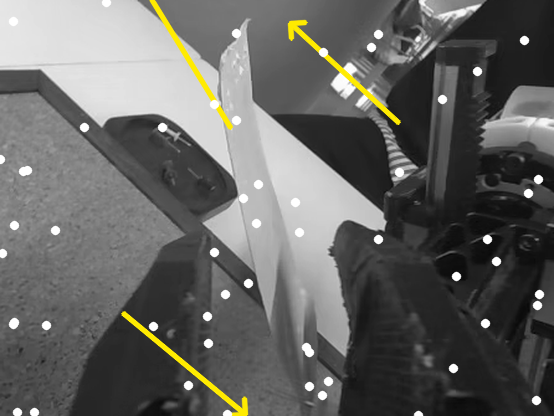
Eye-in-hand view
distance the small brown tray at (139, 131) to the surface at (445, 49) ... 243mm
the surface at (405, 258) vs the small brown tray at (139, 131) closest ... The surface at (405, 258)
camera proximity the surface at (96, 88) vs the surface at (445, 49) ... The surface at (445, 49)
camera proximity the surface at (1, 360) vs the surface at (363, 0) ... The surface at (1, 360)
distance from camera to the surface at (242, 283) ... 270mm
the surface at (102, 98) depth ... 357mm
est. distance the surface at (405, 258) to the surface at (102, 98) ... 323mm
